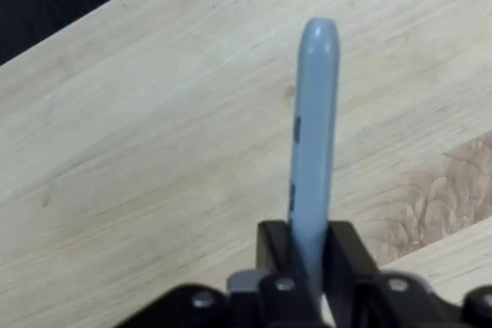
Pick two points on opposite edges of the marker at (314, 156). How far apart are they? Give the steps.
Actual size ≈ 1.1 cm
Edges: (291, 155), (333, 158)
Size in pixels = √((333 - 291)² + (158 - 155)²) = 42 px
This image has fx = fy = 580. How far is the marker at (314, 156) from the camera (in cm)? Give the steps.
Distance = focal length · actual size / size in pixels = 580 · 1.1 / 42 = 15.2 cm
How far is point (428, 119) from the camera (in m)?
0.302
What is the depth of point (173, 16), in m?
0.304
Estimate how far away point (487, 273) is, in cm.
31.6
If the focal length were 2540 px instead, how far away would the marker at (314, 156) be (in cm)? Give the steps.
Distance = focal length · actual size / size in pixels = 2540 · 1.1 / 42 = 66.5 cm
